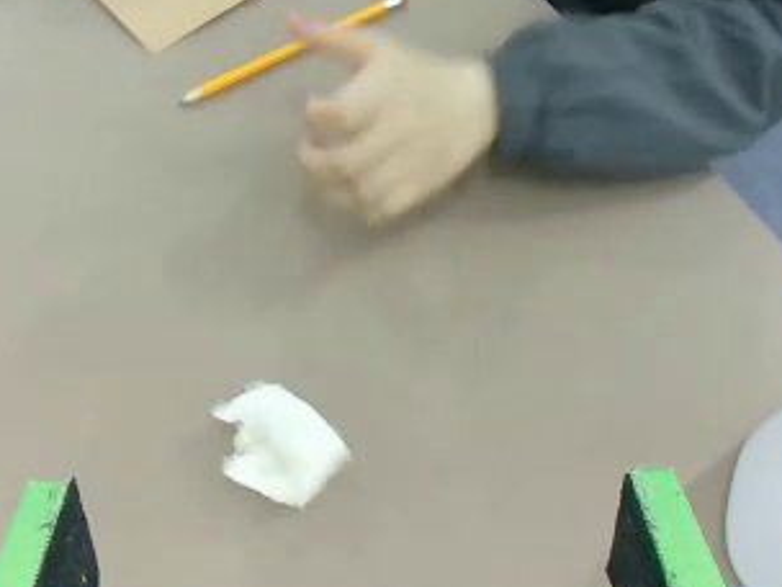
Across, is the paper @ (291, 451) bigger than 130 mm? No
From the camera, how far is the paper @ (291, 451)? [millimetres] 488
